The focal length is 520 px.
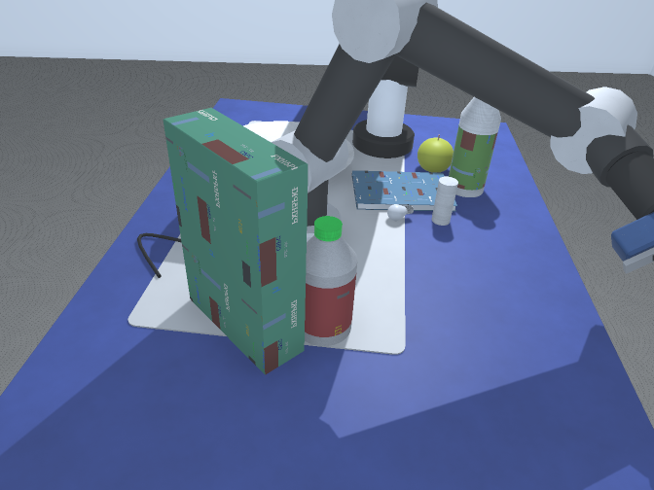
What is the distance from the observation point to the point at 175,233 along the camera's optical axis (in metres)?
0.795

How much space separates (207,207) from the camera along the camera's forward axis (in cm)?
52.9

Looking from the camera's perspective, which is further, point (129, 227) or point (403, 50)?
point (129, 227)

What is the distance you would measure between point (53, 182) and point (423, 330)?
2061 mm

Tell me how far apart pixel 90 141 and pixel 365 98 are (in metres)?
2.292

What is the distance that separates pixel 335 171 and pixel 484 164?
0.306m

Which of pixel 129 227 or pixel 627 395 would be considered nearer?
pixel 627 395

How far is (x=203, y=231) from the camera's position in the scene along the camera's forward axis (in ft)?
1.836

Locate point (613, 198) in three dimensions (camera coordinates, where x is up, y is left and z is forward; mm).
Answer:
(212, -1319, 2332)

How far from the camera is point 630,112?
1.991 feet

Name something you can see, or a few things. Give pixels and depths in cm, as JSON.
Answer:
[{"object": "cylinder", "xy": [444, 200], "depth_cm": 81.8}, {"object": "bottle", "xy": [329, 284], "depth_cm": 56.2}, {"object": "box", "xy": [241, 232], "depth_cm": 49.2}]

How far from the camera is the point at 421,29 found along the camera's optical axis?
0.542m

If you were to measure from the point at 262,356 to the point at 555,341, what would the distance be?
0.364 m

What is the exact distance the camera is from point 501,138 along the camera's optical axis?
3.751 ft

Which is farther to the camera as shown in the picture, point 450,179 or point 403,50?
point 450,179

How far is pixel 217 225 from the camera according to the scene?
52.7 cm

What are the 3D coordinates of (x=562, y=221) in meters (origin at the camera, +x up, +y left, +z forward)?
(0.101, -0.995, 2.155)

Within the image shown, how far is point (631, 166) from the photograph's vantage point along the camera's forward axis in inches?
21.83
